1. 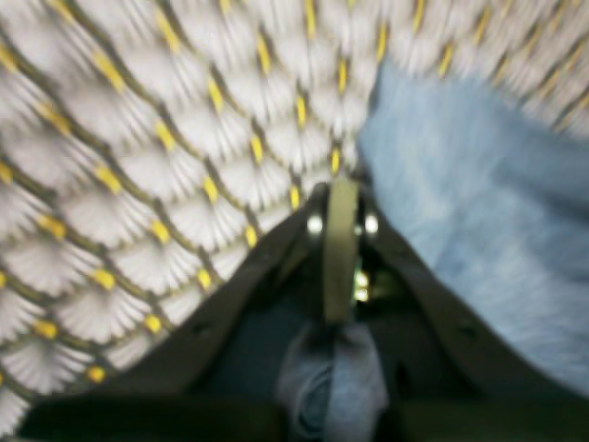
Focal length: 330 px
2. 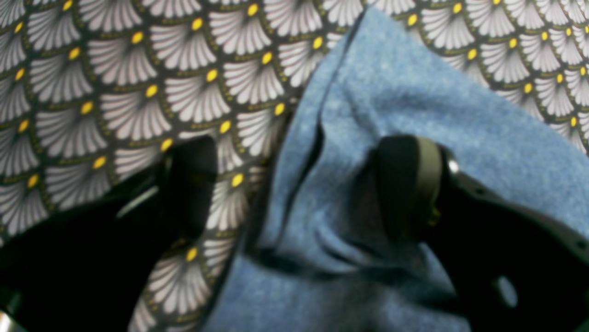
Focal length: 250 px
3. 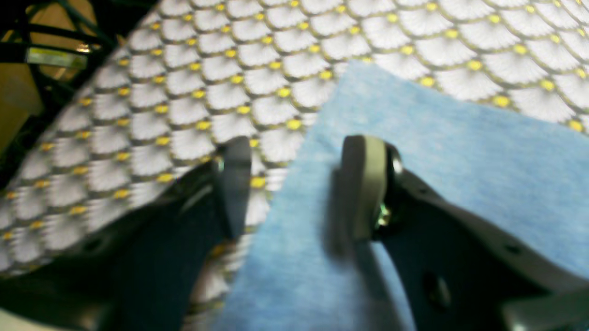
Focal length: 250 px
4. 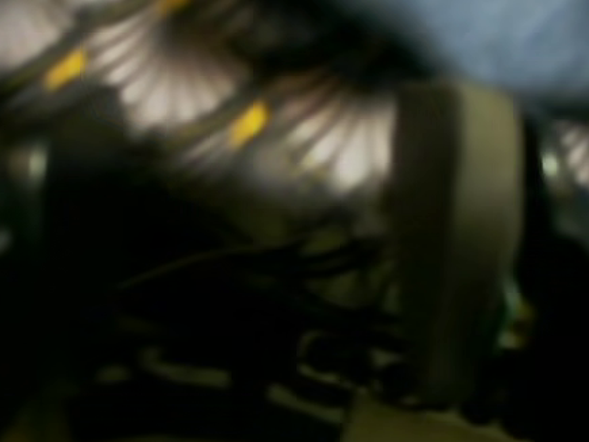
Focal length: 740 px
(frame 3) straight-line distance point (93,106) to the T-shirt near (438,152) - 23.7 centimeters.
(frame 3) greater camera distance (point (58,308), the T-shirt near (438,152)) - The T-shirt near (438,152).
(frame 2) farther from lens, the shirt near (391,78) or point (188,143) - The shirt near (391,78).
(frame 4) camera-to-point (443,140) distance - 9.2 centimeters.
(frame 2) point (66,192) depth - 10.9 centimeters.
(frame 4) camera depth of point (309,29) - 13.1 centimeters.
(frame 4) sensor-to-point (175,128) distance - 13.6 centimeters.
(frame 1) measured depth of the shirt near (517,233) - 18.5 centimeters.
